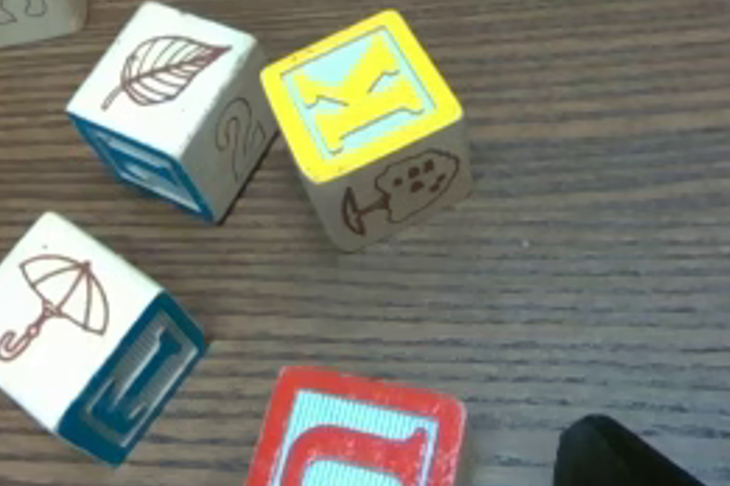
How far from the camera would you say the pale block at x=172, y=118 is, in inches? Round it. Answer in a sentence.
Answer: Along the camera's viewing axis, the pale block at x=172, y=118 is 7 in out.
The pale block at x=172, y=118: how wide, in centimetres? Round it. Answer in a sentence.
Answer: The span of the pale block at x=172, y=118 from edge to edge is 4 cm.
